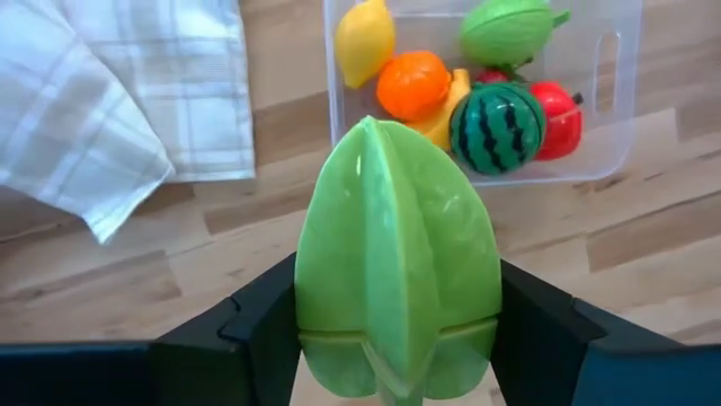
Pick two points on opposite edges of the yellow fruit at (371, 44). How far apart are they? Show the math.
True size ≈ 4.2 cm
Opposite edges: (335, 44), (393, 44)
Apparent size = 393 - 335 = 58 px
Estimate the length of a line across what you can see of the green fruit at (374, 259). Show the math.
True size ≈ 4.7 cm
Opposite edges: (299, 247), (499, 281)
Apparent size = sqrt((499 - 299)^2 + (281 - 247)^2) = 203 px
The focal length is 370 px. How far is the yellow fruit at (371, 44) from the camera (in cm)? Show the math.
Distance = focal length * true size / apparent size = 370 * 4.2 / 58 = 26.8 cm
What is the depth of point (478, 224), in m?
0.082
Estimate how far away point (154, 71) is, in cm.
25.6
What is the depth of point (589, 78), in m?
0.311
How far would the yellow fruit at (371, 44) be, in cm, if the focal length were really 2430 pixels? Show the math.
Distance = focal length * true size / apparent size = 2430 * 4.2 / 58 = 176.0 cm
